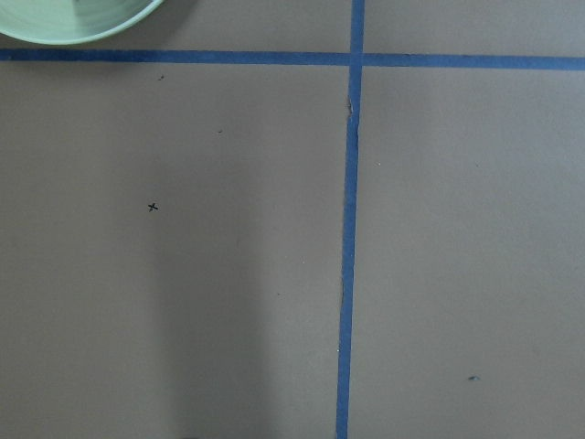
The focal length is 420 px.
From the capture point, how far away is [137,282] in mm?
364

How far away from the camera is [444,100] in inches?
13.54

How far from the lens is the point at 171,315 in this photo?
1.196 ft

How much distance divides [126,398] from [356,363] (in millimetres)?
203

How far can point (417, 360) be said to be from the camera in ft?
1.182

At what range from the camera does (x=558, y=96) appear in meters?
0.341

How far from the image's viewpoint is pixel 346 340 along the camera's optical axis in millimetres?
361

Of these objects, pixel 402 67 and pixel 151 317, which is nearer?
pixel 402 67

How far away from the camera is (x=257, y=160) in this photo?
35.3 cm

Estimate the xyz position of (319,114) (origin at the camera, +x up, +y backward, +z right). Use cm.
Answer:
(8.5, -34.8, 2.1)

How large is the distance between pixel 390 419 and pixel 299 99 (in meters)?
0.283

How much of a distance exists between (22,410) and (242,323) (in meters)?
0.215

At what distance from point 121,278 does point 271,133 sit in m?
0.178

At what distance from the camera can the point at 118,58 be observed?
350mm

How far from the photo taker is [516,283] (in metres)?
0.353

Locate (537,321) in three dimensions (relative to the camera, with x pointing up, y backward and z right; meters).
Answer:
(-0.087, -0.355, 0.205)

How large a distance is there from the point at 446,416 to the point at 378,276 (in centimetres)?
13.5

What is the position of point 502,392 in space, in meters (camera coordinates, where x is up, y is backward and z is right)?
(-0.149, -0.360, 0.178)

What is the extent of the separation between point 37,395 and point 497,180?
0.439 metres

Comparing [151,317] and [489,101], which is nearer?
[489,101]
